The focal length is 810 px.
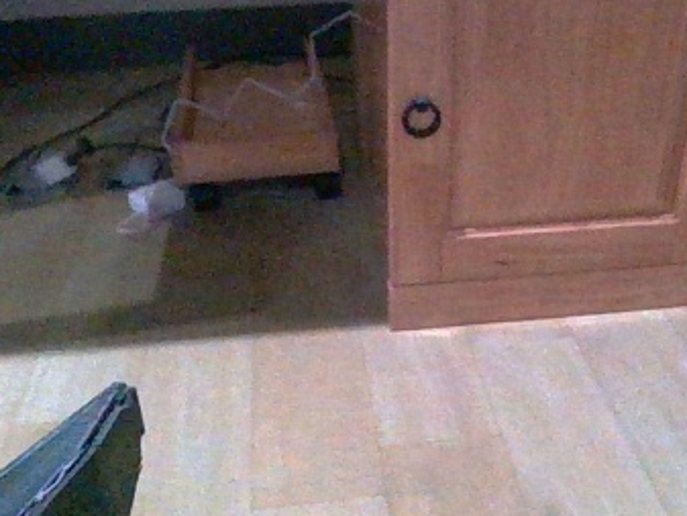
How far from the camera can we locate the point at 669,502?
0.76 m

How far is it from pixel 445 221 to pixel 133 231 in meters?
0.52

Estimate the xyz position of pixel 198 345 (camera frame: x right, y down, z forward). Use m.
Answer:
(-0.172, 0.105, 0.992)

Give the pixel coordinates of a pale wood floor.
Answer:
(418,510)

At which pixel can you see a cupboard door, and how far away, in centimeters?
[582,82], 83.4 centimeters

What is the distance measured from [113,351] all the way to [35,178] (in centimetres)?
50.0

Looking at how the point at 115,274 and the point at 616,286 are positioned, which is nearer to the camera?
the point at 616,286

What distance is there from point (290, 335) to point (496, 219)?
0.939 feet

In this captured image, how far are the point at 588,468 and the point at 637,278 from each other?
26.6 centimetres

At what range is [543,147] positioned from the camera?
0.87 m

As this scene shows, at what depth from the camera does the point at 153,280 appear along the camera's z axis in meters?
1.11

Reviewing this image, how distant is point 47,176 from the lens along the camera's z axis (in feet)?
4.49

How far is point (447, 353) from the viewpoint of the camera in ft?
3.13

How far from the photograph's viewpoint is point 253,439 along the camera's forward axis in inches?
33.86

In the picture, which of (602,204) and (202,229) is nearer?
(602,204)

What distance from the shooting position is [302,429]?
2.855ft

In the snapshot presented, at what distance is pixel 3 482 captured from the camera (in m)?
0.08

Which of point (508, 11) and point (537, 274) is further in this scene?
point (537, 274)

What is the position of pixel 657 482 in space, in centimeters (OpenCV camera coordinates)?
(30.8, 22.0, 78.1)
